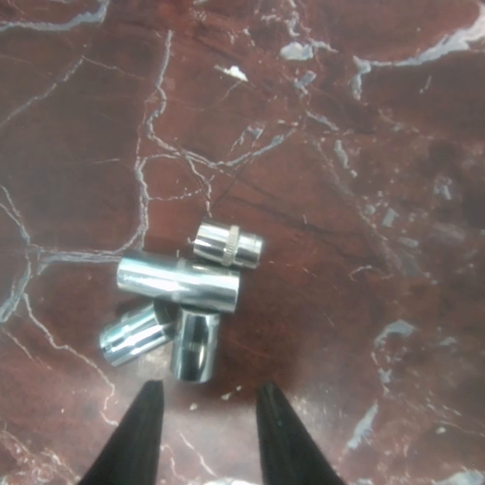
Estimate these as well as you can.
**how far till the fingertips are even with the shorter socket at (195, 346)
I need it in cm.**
1.5

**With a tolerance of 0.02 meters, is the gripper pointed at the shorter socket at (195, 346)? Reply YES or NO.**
YES.

